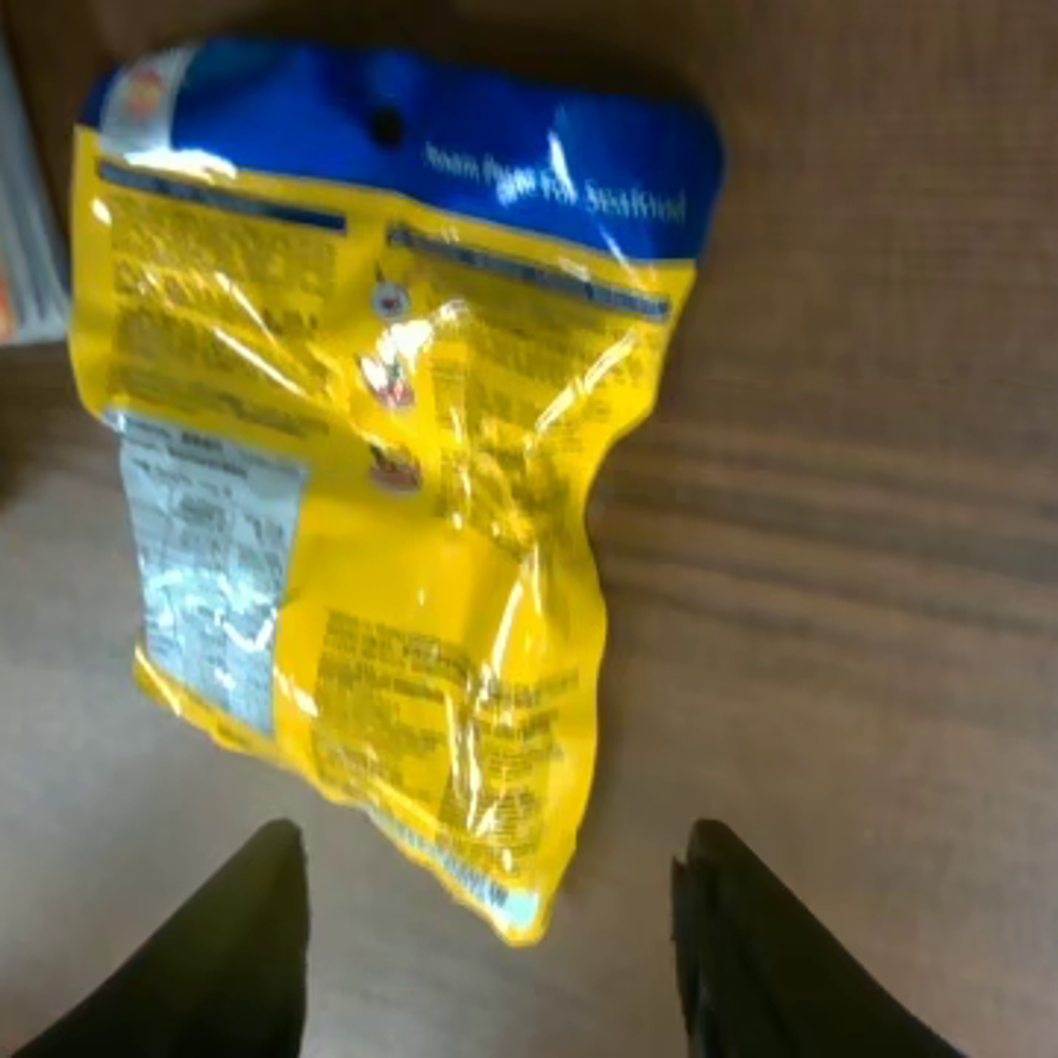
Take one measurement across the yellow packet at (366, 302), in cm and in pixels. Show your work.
Actual span ≈ 14.7 cm
Endpoints: (269, 758), (419, 56)
Span in the image = √((419 - 269)² + (758 - 56)²) = 718 px
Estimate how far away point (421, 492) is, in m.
0.182
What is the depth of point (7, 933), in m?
0.345
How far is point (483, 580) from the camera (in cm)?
17.8
